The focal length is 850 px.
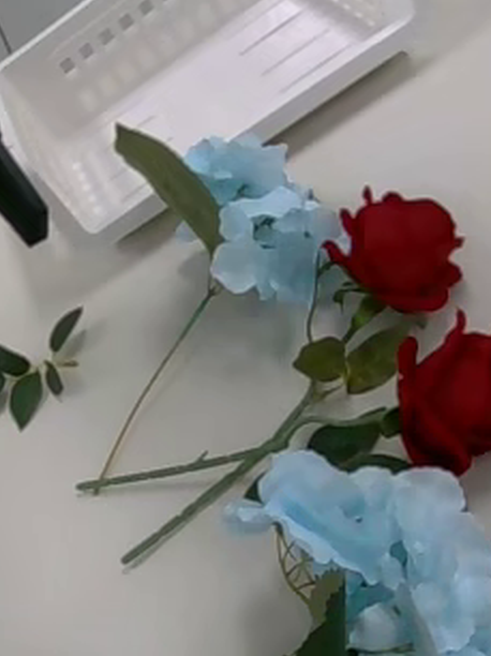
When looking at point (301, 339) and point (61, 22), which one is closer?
point (301, 339)

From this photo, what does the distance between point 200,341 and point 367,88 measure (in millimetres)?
287

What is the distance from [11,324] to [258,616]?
1.390 feet

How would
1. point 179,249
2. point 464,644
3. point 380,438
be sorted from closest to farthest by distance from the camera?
point 464,644 → point 380,438 → point 179,249

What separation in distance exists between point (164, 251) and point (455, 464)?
37.7 centimetres

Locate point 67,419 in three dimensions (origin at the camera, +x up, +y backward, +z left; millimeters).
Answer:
(-73, -670, 143)

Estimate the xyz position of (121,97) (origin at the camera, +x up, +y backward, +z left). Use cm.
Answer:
(25.0, -96.1, 13.8)

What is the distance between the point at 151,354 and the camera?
2.226ft

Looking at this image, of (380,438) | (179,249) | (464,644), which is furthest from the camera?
(179,249)

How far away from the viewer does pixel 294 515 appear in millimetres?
404

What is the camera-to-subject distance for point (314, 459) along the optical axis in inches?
16.83

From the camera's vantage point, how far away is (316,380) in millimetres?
579

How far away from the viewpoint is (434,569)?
384 mm

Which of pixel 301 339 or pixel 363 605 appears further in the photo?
pixel 301 339

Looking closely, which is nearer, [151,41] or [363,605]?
[363,605]

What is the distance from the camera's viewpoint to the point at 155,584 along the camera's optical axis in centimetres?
52.7

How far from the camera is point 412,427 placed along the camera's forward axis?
467 mm

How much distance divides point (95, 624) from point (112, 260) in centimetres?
37.0

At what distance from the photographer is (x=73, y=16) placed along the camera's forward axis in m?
0.911

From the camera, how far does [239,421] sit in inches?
23.30

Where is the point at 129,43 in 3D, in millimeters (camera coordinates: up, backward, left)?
(301, -946, 126)

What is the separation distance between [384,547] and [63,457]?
1.062 ft

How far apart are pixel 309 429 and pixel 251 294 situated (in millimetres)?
151
